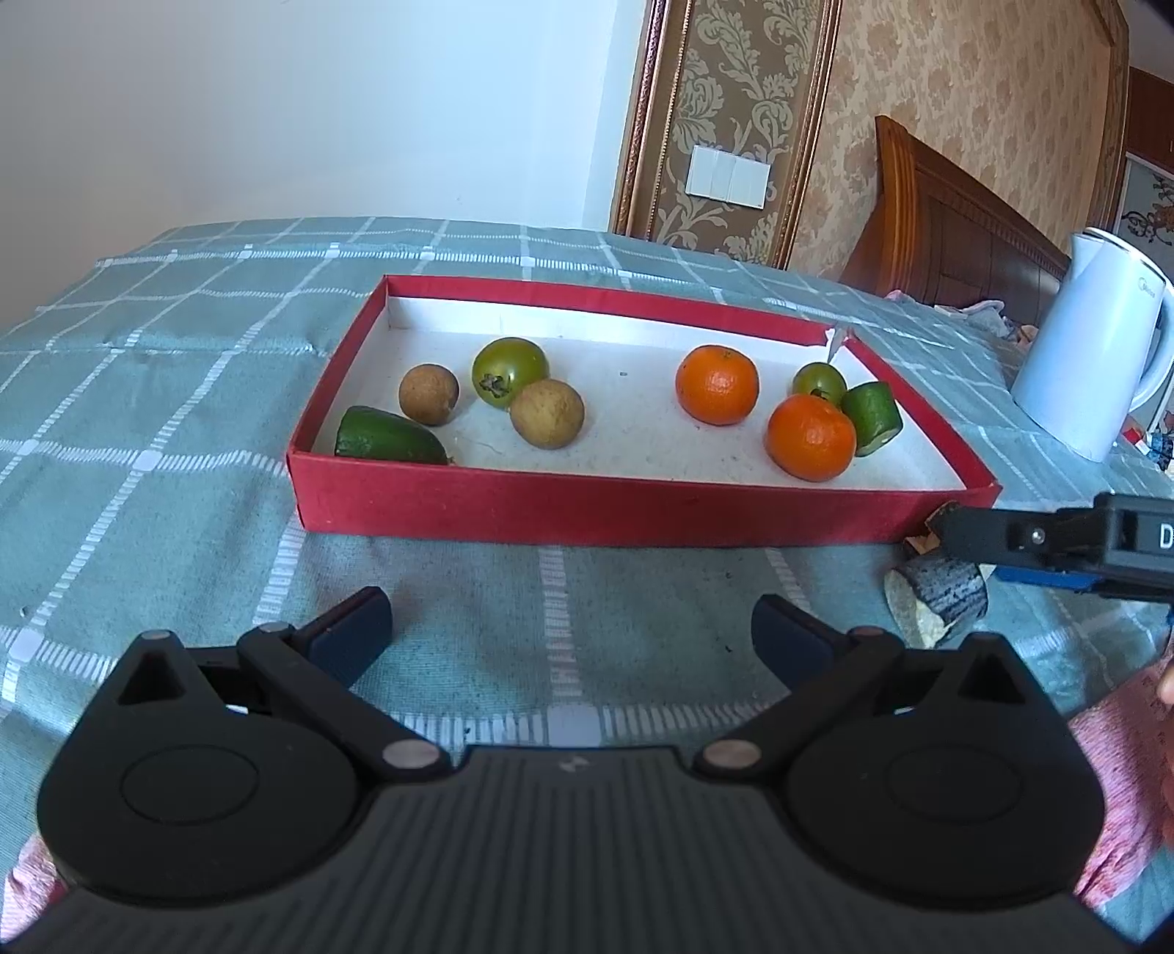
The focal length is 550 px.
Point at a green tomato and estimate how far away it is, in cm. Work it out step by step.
Location: (511, 370)
Opposite edges: (476, 392), (536, 345)
Span in the image = sqrt((536 - 476)**2 + (392 - 345)**2) = 76 px
Actual span ~ 3.3 cm
Depth = focal length * actual span / span in the image = 550 * 3.3 / 76 = 23.9 cm
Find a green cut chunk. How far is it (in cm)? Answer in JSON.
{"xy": [872, 418], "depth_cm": 25.6}
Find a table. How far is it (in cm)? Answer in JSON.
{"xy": [184, 411], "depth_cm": 21.5}
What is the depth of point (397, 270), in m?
0.410
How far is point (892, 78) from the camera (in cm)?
84.0
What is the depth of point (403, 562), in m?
0.170
